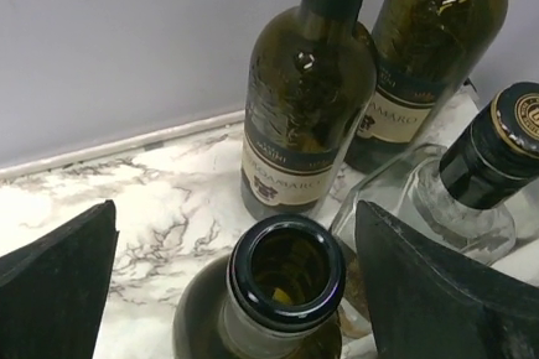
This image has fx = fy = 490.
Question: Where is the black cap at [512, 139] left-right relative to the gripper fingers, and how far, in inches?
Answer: Right 3.4 inches

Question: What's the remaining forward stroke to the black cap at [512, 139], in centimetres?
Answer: 1.9 centimetres

